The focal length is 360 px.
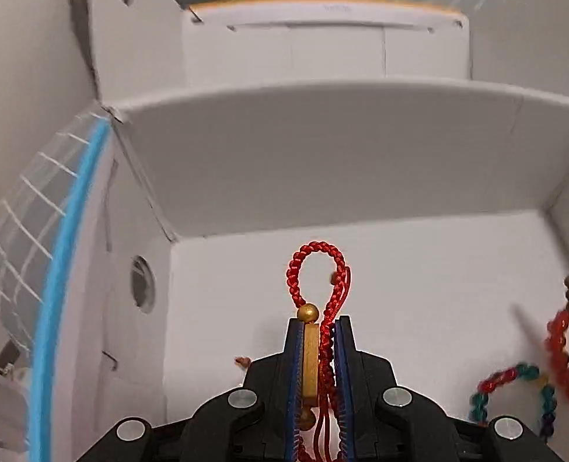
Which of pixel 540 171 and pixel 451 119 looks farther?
pixel 540 171

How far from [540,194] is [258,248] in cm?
23.6

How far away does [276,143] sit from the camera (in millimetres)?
198

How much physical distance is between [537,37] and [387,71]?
0.177 m

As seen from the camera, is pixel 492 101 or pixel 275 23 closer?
pixel 492 101

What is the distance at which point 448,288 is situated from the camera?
9.03 inches

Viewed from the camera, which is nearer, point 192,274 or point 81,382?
point 81,382

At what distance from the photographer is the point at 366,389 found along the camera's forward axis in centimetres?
7.7

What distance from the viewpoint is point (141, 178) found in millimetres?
204

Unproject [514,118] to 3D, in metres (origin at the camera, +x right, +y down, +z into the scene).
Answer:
(0.142, -0.073, 0.184)

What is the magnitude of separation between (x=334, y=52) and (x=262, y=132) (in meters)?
0.235

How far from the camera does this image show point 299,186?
0.748ft

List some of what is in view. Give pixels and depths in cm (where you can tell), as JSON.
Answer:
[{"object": "red braided cord bracelet", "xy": [317, 272]}, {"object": "multicoloured bead bracelet", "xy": [513, 388]}, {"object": "open white cardboard box", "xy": [349, 167], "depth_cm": 21.7}]

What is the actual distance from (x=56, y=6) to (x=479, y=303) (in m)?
0.865

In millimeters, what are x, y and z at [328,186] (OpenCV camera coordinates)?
(28, -29, 230)

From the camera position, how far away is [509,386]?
0.603 feet

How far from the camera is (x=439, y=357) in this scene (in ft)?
0.662

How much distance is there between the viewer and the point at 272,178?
0.220 metres
